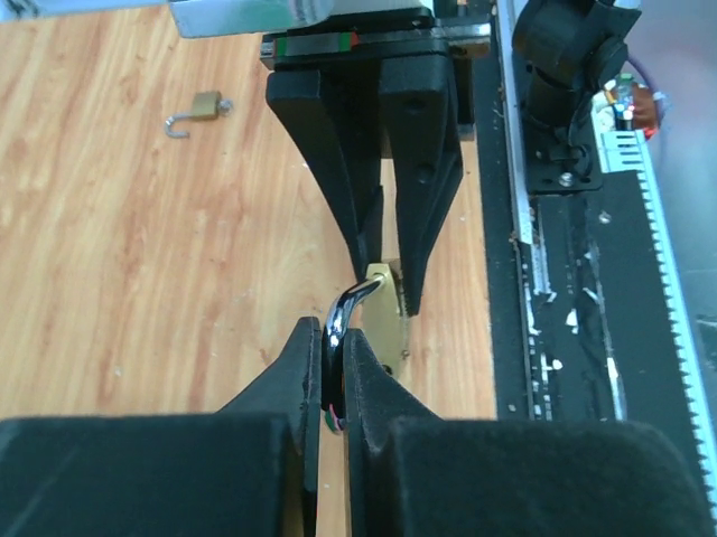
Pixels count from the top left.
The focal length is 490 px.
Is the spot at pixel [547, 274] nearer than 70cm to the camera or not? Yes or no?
yes
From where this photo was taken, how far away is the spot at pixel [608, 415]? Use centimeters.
39.2cm
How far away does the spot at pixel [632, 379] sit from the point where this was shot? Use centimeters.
40.0cm
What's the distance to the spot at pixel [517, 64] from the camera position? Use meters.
0.552m
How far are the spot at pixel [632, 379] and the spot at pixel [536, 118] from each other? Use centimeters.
26.7cm
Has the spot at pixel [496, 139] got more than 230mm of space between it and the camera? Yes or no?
yes
